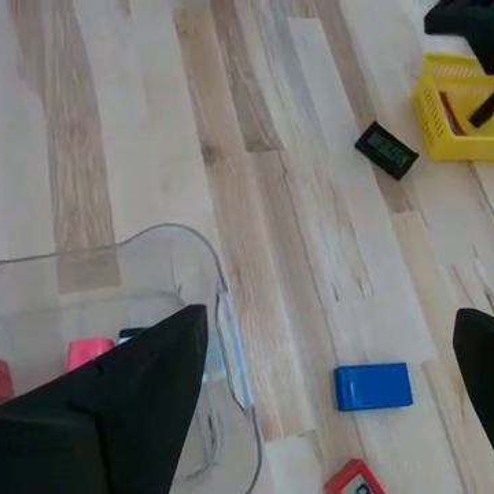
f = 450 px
### If I tell a helper to swap the blue block located at (371, 386) with the red block located at (78, 349), in which direction would they carry the red block located at (78, 349) across the image, left or right?
right

### If someone behind the camera can't find the blue block located at (371, 386), should I say check to the right or left of the red block located at (78, 349)?
right

